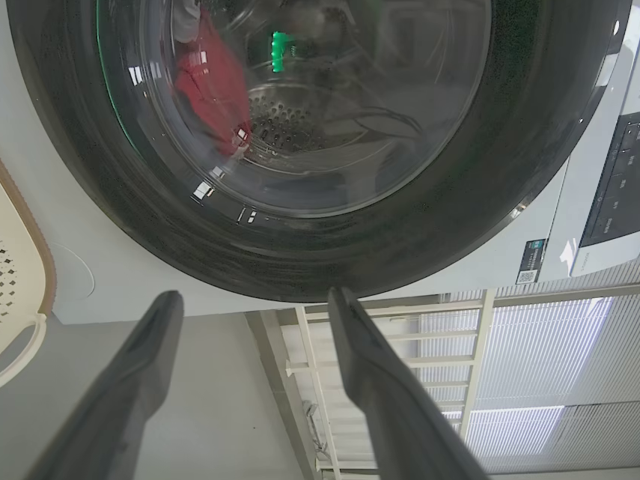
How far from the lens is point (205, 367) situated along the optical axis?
112.5 cm

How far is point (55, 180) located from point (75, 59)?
0.524 ft

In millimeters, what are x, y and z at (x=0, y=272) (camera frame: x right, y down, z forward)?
(-389, 39, 386)

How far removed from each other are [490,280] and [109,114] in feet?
1.44

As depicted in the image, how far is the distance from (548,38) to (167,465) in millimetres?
1081

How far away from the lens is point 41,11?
268mm

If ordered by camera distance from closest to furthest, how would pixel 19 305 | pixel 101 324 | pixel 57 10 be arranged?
pixel 57 10 → pixel 19 305 → pixel 101 324

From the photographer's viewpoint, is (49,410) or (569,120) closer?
(569,120)

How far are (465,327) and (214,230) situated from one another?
1.53 meters

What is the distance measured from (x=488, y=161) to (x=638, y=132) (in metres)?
0.13

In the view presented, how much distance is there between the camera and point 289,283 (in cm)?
41.6

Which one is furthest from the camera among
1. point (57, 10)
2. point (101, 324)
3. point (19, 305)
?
point (101, 324)

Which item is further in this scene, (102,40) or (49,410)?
(49,410)

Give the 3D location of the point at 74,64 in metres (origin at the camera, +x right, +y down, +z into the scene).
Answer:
(-0.221, -0.161, 0.305)

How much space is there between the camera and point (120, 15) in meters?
0.31

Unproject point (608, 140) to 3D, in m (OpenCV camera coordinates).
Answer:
(0.254, -0.088, 0.353)

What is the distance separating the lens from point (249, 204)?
42.2 centimetres

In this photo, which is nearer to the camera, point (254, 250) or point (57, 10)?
point (57, 10)

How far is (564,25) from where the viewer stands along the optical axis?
295 mm

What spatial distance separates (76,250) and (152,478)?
2.168 feet

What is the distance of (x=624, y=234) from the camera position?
40.0 cm

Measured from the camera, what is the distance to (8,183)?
35.0cm

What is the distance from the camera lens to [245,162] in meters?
0.43
